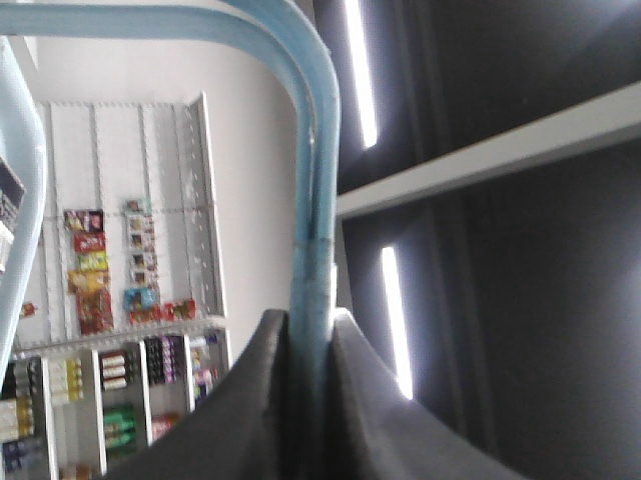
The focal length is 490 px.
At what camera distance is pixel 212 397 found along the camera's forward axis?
3.07 inches

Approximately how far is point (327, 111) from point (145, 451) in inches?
3.38

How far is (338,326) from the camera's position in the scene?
0.348 feet

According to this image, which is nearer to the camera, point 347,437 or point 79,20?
point 347,437

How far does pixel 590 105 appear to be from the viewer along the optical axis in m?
1.915

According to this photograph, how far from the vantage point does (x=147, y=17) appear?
13.9cm

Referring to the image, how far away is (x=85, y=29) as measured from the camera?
0.145 m

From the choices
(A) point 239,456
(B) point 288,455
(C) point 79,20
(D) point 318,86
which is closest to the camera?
(A) point 239,456

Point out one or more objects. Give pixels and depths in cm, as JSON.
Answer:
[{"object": "basket", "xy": [312, 150], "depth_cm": 12.3}]

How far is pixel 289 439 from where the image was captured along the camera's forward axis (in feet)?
0.315

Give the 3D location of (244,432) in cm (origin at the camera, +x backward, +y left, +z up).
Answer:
(-6.8, 0.9, -2.9)

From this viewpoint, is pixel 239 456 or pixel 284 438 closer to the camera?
pixel 239 456

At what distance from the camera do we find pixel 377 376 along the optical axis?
0.284 ft

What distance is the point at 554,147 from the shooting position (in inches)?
81.92

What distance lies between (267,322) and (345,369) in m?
0.021

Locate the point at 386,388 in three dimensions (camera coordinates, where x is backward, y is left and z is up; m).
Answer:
(-0.083, -0.013, -0.028)

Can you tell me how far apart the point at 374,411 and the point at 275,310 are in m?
0.042
